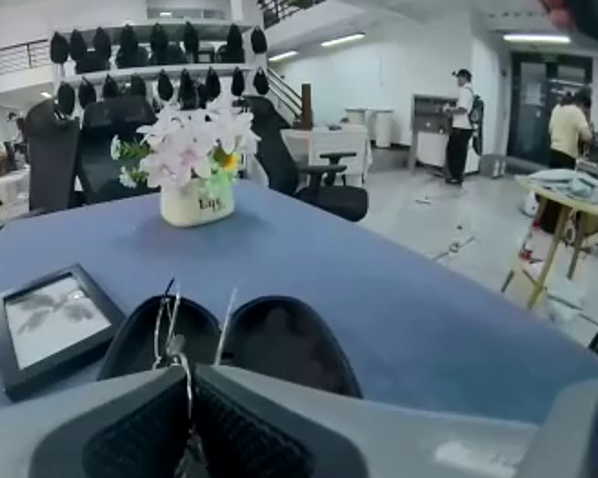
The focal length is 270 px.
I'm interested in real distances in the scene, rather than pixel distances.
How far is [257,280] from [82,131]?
1.16 meters

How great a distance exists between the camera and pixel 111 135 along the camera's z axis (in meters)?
0.97

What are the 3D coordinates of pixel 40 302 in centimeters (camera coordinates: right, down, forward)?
(-25.9, 7.2, 19.6)

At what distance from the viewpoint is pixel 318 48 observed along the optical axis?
5777mm

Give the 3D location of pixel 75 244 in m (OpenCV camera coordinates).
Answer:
(-0.343, 0.011, 0.333)

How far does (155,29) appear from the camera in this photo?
1.77 m

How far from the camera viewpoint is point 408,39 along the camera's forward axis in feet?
15.60

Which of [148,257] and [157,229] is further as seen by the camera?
[157,229]

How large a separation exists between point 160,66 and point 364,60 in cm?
486.2

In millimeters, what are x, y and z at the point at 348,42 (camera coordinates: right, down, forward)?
(1318, -4113, 5423)

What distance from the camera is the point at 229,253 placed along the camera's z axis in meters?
0.36

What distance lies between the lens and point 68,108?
1.53 m

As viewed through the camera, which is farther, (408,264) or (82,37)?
(82,37)

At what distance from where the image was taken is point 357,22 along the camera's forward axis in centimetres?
458.4

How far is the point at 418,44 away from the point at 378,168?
8.136ft

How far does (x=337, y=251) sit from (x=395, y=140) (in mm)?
6104

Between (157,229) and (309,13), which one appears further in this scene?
(309,13)

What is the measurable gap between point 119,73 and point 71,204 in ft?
5.13

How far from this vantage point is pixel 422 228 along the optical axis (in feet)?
8.97

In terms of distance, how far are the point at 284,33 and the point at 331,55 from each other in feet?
3.85

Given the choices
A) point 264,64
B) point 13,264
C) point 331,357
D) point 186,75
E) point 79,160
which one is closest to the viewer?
point 331,357

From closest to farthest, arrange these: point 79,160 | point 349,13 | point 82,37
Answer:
point 79,160 → point 82,37 → point 349,13

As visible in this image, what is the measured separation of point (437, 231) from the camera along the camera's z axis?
2.67m
